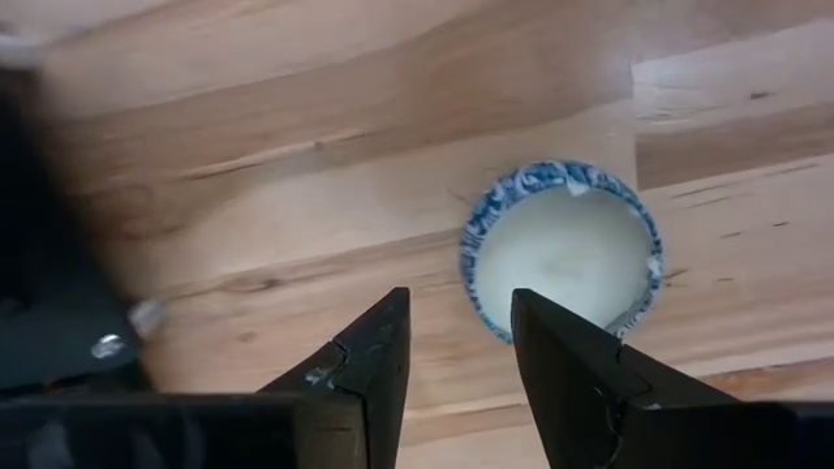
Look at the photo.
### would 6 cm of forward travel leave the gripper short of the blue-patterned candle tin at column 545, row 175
No.

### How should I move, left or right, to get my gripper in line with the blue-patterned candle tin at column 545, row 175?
Right.

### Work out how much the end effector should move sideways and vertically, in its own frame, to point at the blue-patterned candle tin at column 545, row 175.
Right 2.7 cm, then up 3.0 cm.

